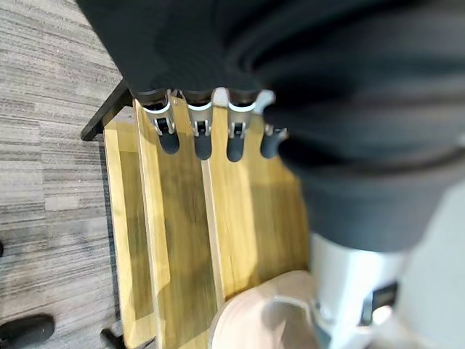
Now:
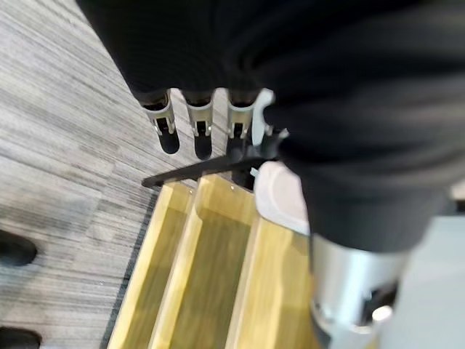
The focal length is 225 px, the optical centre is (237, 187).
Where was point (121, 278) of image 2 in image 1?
[106, 237]
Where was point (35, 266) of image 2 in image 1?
[9, 257]
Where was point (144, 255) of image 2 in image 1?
[118, 209]
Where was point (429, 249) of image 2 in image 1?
hidden
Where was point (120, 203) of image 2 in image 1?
[68, 166]
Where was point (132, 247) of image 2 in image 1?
[103, 206]
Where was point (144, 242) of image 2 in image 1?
[112, 197]
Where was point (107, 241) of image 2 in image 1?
[73, 209]
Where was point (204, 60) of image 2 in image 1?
on the gripper
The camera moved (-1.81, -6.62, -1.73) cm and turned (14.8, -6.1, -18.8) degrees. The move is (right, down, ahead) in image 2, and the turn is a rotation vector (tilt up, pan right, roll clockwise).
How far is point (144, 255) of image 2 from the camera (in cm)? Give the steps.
In image 1: (118, 209)
Lens distortion: small
With the camera's turn undone = (118, 209) rotated by (-14.8, 6.1, 18.8) degrees = (133, 230)
Disparity in y = 230 - 255 = -25 px
Pixels from centre = 230 - 187 = 43 px
Depth = (focal length * move down - pixels from centre * move ahead) / disparity = (225 * (-6.62) - 43 * (-1.73)) / (-25) = (-1489.5 - (-74.39)) / (-25) = -1415.11 / (-25) = 56.6 cm
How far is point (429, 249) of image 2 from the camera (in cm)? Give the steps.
In image 1: hidden, so can't triangulate
Depth by eye ≈ 34.1 cm
